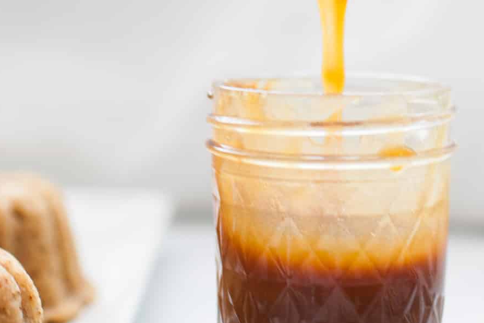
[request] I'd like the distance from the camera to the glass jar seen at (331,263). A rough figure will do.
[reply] About 41 centimetres
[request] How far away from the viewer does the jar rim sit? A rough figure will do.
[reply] About 43 centimetres
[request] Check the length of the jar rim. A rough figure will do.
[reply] About 6 centimetres
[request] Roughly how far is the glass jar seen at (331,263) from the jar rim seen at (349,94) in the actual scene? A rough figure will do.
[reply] About 5 centimetres
